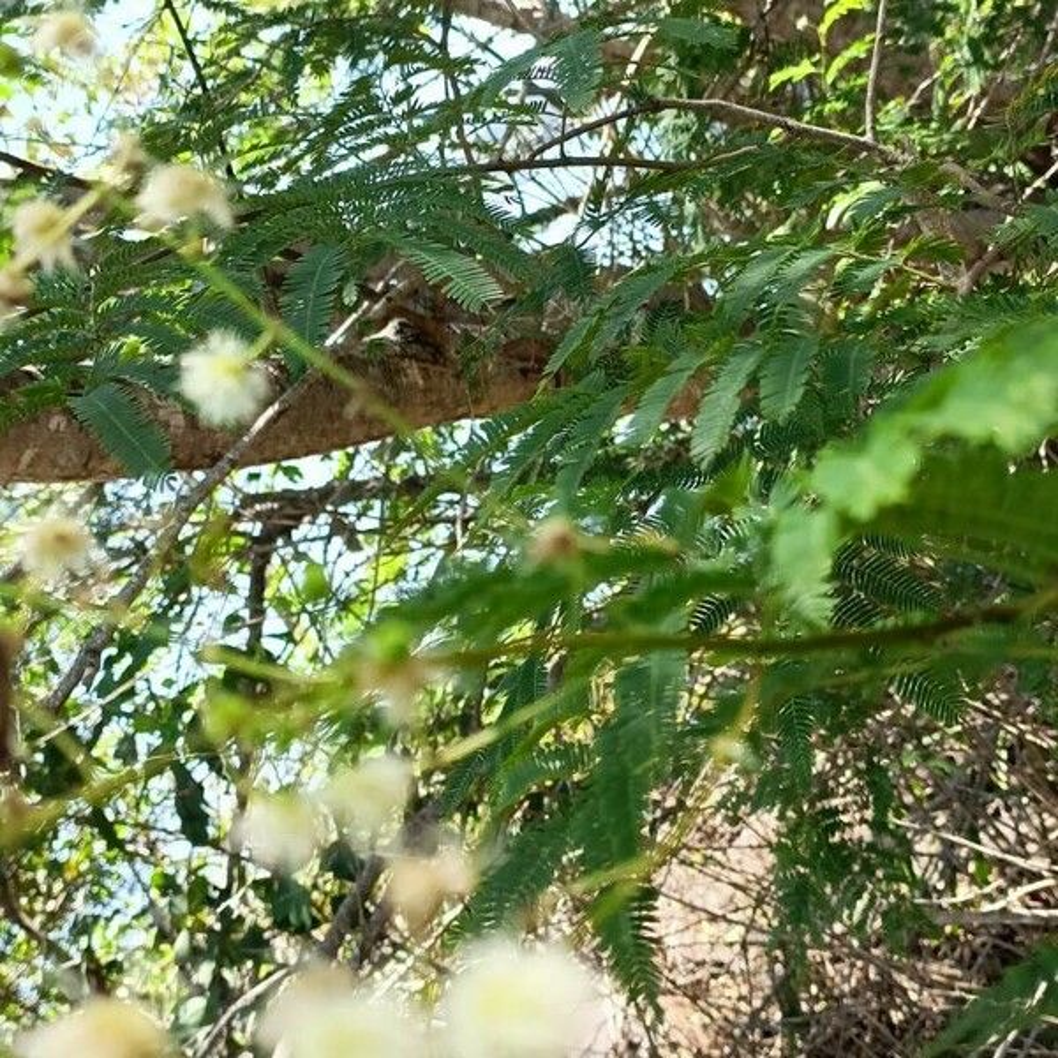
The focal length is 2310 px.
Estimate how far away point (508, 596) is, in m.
0.295
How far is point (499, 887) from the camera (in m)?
0.389
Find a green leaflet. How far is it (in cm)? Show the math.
Location: (610, 314)
Opposite edges: (547, 372), (678, 261)
Apparent size = sqrt((678 - 547)**2 + (372 - 261)**2) = 172 px
Physical size ~ 4.0 cm
Depth = focal length * physical size / apparent size = 2310 * 4.0 / 172 = 53.7 cm
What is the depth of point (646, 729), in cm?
34.9
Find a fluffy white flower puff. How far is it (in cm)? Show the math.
Location: (517, 1002)
Opposite edges: (443, 1011), (595, 993)
Apparent size = sqrt((595 - 443)**2 + (1011 - 993)**2) = 153 px
Physical size ~ 2.0 cm
Depth = focal length * physical size / apparent size = 2310 * 2.0 / 153 = 30.2 cm
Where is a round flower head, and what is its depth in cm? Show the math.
Location: (182, 198)
Opposite edges: (138, 194), (226, 201)
Apparent size = sqrt((226 - 138)**2 + (201 - 194)**2) = 88 px
Physical size ~ 1.6 cm
Depth = focal length * physical size / apparent size = 2310 * 1.6 / 88 = 42.0 cm
